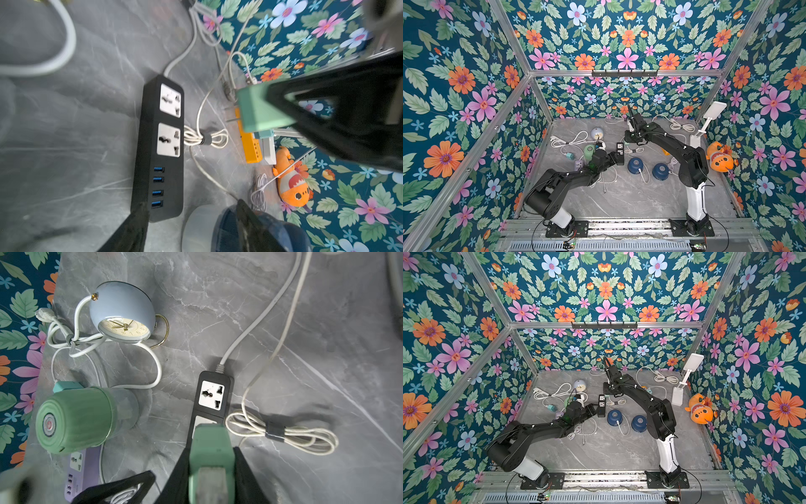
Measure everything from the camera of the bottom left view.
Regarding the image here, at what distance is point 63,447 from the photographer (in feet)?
0.58

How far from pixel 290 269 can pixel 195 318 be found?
0.522 feet

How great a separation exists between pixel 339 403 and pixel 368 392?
0.110 feet

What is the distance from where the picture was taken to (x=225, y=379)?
0.20 meters

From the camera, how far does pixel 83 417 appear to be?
0.616 ft

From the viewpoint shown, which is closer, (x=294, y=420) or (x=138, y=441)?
(x=294, y=420)

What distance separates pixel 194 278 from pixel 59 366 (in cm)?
40.4

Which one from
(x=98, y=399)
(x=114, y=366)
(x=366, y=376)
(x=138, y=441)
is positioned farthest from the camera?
(x=114, y=366)

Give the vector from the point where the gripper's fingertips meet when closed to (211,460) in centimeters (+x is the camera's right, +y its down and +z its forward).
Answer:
(0.1, -0.7, -1.9)

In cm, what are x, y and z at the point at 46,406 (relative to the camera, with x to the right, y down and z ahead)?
(-21.3, 3.9, 18.5)

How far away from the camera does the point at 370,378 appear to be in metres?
0.17

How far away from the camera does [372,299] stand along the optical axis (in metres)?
0.18

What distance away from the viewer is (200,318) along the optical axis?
0.816 ft

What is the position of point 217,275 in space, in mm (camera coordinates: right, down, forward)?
(15, -161, 244)

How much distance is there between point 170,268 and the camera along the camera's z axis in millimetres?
275

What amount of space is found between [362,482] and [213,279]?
33.8cm

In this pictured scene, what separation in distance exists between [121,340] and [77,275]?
0.30 m

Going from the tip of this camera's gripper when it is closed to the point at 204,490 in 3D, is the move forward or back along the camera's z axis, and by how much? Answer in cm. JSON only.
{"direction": "back", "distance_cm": 3.0}

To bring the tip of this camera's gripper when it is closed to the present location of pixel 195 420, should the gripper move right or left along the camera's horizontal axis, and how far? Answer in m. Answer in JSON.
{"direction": "left", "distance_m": 0.019}

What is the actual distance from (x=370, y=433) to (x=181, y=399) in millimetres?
259

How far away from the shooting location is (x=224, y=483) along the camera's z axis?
68mm

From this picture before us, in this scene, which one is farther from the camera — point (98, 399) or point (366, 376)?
point (98, 399)

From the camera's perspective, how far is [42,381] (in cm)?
38.6

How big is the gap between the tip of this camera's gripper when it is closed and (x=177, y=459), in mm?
185

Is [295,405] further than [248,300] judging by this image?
No

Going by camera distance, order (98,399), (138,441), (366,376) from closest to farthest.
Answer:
(366,376)
(98,399)
(138,441)

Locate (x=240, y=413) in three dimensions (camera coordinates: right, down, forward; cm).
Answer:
(5.0, 5.5, 21.2)
